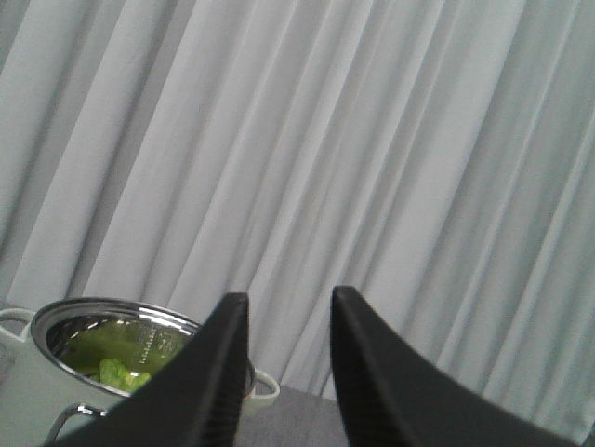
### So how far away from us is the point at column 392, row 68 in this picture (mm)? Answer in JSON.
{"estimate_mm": 872}

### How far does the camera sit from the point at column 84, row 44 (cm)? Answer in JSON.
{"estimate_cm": 81.0}

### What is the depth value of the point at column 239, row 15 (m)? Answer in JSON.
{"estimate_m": 0.833}

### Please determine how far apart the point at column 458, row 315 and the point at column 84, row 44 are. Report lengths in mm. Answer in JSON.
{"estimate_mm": 861}

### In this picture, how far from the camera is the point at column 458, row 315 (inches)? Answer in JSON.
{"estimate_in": 35.9}

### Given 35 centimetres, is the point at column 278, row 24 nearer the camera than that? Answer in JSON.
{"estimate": false}

